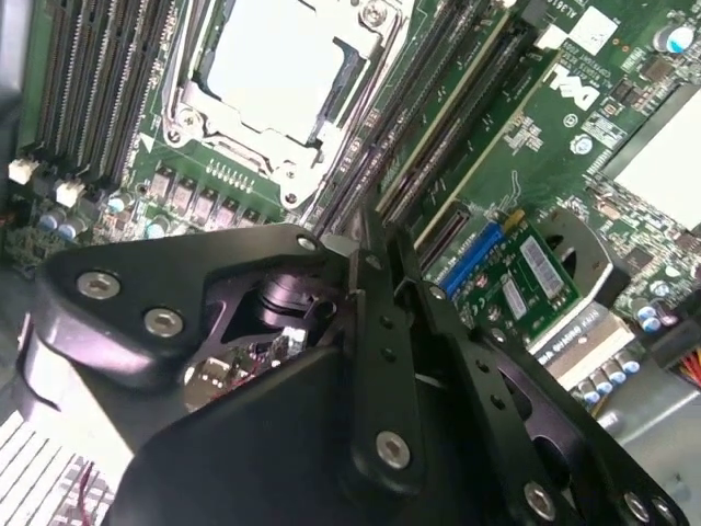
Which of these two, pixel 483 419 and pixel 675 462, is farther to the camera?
pixel 675 462

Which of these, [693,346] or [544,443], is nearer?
[544,443]

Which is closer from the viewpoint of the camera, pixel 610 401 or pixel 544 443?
pixel 544 443

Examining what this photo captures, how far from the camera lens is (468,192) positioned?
191 millimetres

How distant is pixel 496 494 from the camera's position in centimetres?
6.7

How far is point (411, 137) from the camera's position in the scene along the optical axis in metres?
0.178

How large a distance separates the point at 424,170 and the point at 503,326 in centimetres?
7.1

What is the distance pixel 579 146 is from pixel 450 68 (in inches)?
2.48

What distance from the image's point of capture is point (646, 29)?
0.504ft

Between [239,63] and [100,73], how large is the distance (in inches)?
2.33

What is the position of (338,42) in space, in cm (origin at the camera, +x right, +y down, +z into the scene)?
(-0.4, -7.9, 15.7)

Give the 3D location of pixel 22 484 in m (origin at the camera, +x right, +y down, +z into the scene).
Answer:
(-0.125, 0.087, 0.165)

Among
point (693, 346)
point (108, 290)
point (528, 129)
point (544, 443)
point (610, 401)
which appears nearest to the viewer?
point (108, 290)

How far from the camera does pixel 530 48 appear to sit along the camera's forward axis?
0.149 meters

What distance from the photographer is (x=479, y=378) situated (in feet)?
0.300

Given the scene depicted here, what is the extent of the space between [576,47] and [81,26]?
18.6 cm

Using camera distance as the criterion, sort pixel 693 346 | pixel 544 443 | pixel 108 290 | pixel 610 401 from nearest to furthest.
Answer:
pixel 108 290 < pixel 544 443 < pixel 693 346 < pixel 610 401

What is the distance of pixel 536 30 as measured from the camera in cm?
14.1

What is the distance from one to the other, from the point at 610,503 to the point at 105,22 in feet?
0.698

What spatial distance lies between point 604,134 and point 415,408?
0.507ft

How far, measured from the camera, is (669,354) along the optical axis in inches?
8.10

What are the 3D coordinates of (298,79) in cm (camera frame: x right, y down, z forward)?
(-1.9, -6.8, 16.4)

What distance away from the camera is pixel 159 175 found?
0.631 feet
